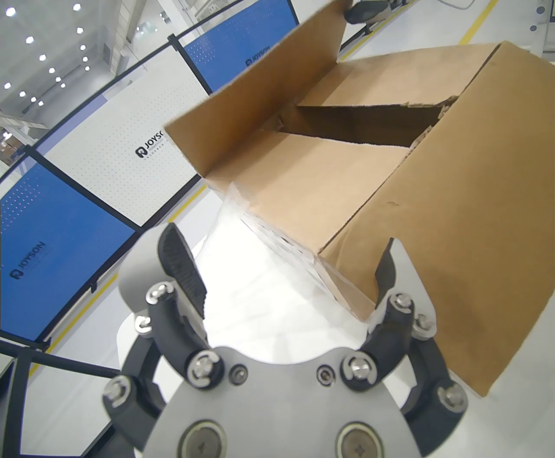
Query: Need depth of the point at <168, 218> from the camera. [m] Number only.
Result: 2.23
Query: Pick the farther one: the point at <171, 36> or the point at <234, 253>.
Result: point at <171, 36>
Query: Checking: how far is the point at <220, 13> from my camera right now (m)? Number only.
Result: 1.91
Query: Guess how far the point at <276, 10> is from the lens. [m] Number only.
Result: 2.21
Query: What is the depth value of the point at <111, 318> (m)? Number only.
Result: 1.61
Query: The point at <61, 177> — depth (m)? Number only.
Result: 1.61
